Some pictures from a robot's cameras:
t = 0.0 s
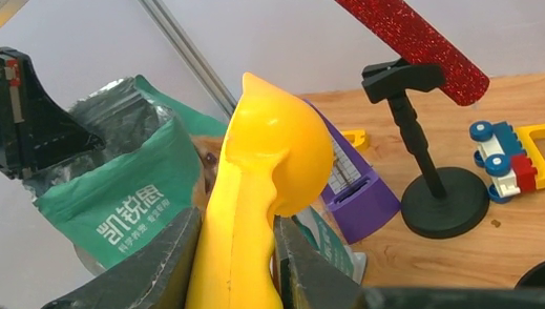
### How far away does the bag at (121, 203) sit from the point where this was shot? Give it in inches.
13.9 in

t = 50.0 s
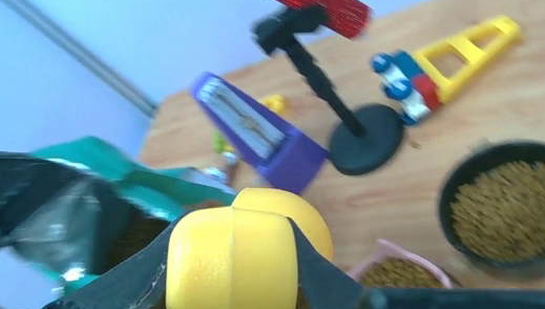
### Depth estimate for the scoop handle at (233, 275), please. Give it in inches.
3.3 in

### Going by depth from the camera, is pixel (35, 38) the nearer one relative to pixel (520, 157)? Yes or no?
no

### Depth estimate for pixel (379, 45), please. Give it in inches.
28.0 in

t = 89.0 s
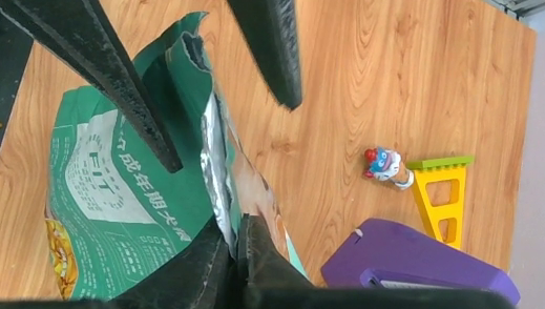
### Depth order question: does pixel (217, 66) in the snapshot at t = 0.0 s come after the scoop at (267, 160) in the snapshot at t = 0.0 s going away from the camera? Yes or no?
yes

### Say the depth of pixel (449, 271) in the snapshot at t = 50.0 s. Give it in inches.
17.9 in

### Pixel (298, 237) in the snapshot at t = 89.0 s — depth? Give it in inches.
21.2 in

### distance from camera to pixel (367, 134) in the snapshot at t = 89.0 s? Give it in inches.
23.5 in

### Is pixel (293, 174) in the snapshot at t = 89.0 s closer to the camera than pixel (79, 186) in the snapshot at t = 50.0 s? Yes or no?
no

